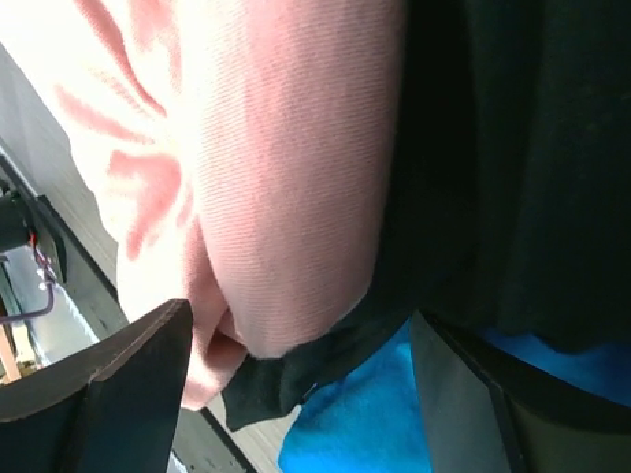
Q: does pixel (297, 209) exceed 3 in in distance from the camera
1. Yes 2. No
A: 1
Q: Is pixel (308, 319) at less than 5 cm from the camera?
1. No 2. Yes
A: 1
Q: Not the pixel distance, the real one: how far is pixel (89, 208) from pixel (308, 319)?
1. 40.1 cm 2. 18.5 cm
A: 1
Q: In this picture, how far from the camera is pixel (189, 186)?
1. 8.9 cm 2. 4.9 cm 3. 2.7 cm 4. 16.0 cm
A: 4
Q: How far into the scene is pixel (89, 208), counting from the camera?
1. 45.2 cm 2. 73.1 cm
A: 1
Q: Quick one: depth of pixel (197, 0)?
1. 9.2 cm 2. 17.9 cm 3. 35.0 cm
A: 1
